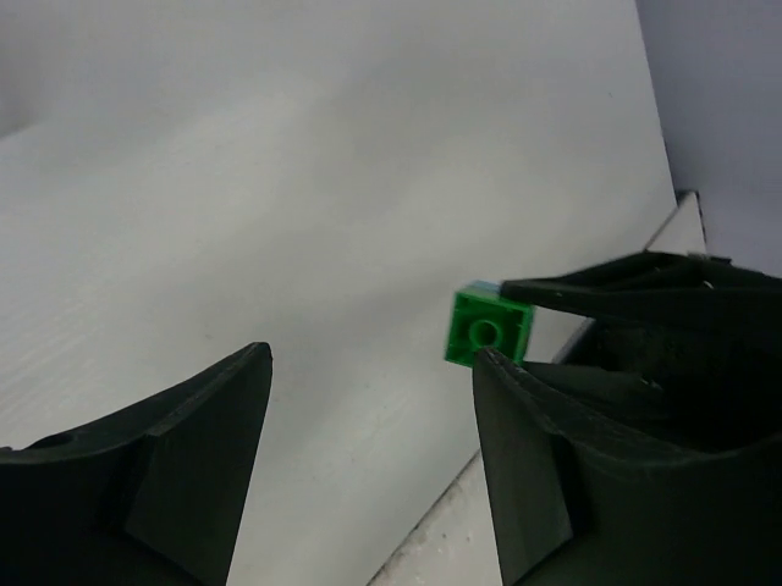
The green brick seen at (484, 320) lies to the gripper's right.
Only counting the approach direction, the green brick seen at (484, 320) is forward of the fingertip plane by 0.04m.
